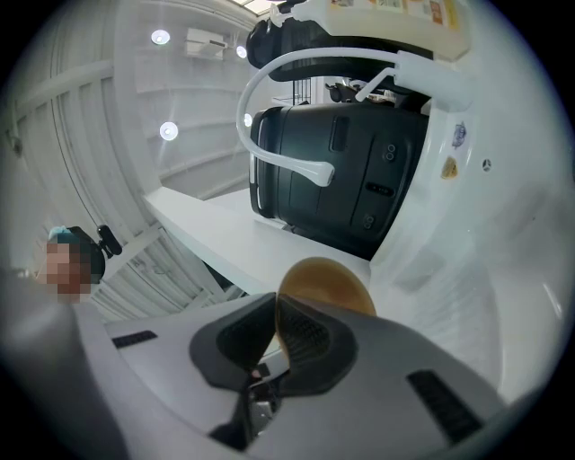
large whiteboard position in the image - large whiteboard not found
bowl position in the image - (327, 285)
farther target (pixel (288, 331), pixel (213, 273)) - pixel (213, 273)
